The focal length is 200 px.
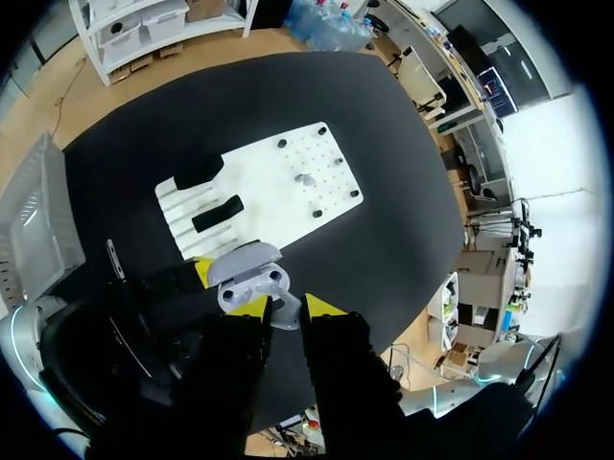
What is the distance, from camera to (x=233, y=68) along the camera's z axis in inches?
11.08

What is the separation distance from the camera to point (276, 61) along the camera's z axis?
1.019 ft

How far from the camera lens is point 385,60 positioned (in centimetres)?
157.3

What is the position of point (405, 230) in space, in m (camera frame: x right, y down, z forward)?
(0.232, 0.015, 0.381)

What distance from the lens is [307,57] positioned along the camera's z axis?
0.336 m

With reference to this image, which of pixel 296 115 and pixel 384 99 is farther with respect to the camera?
pixel 384 99

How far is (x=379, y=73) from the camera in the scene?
0.414 metres

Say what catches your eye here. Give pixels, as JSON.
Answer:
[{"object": "small grey earbud", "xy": [282, 311]}]

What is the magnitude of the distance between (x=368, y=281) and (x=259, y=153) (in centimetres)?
28.4

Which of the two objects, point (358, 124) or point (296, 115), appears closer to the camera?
point (296, 115)

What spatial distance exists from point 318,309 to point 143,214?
0.265m

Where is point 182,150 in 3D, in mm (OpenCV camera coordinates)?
(-163, -106, 250)

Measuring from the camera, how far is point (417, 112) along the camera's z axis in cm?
45.5

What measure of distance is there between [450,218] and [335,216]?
40.9cm

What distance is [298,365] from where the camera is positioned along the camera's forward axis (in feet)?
0.938

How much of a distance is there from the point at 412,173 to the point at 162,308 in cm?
54.5

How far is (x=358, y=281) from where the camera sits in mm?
333

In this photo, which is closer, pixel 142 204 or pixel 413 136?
pixel 142 204
